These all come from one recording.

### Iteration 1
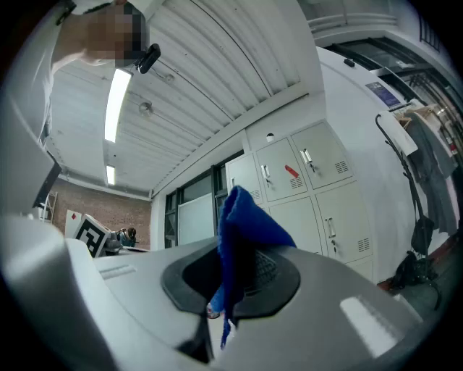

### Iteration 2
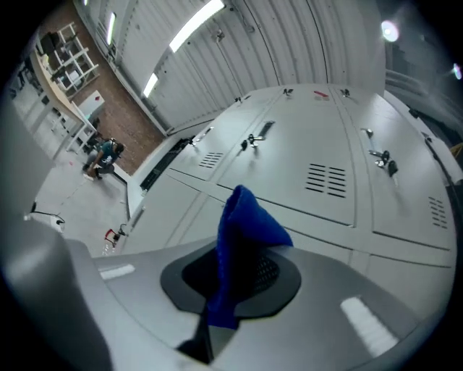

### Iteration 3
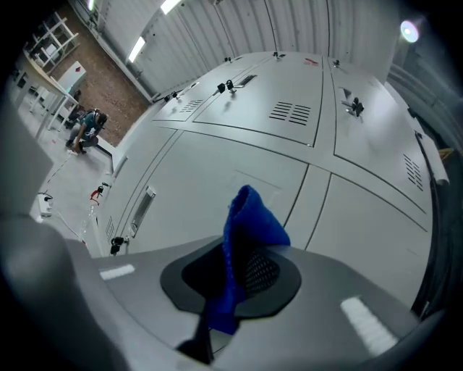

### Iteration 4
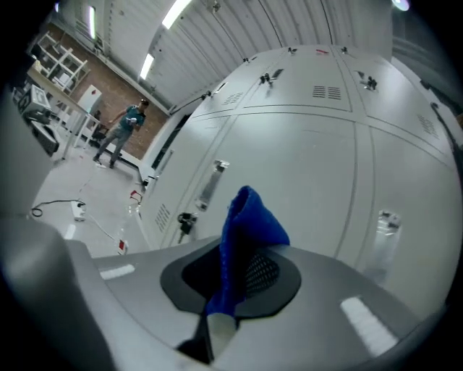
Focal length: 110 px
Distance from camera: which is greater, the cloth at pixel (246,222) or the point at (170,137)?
The point at (170,137).

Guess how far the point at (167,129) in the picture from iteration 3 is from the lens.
265 millimetres.

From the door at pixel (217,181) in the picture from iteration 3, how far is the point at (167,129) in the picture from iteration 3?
256 millimetres.

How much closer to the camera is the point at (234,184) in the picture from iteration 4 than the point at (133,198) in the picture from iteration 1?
2790 millimetres.

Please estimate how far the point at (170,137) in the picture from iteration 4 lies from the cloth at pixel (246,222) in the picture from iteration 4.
3679 millimetres.

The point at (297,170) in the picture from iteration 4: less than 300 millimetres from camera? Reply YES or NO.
YES.

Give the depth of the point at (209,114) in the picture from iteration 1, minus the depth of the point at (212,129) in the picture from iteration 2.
1081 millimetres.

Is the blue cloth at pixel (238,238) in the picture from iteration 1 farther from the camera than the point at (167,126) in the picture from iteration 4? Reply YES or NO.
NO.

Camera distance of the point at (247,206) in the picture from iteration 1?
83 millimetres.

